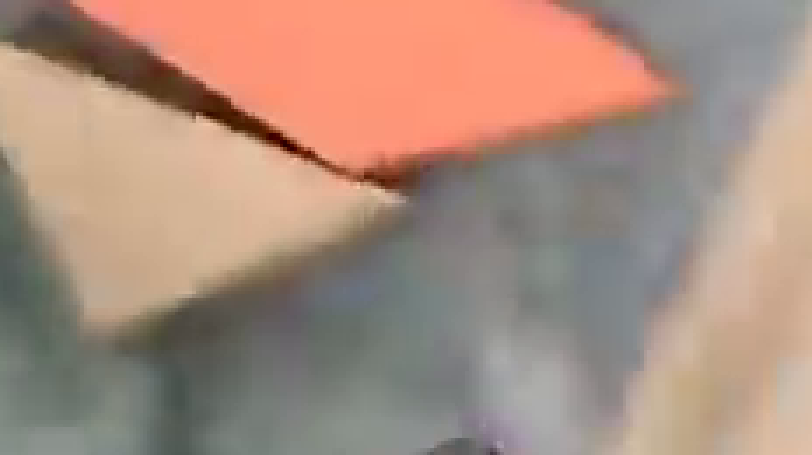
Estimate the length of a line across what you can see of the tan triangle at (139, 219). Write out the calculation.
True size ≈ 2.4 cm
Endpoints: (95, 334), (183, 109)
Size in the image = √((183 − 95)² + (334 − 109)²) = 242 px
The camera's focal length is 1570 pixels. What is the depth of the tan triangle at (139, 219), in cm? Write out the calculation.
Depth = focal length × true size ÷ size in the image = 1570 × 2.4 ÷ 242 = 15.6 cm
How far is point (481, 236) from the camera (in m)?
0.165
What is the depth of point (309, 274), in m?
0.165
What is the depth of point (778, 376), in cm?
16.1
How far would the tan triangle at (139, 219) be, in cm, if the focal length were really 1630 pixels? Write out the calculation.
Depth = focal length × true size ÷ size in the image = 1630 × 2.4 ÷ 242 = 16.2 cm
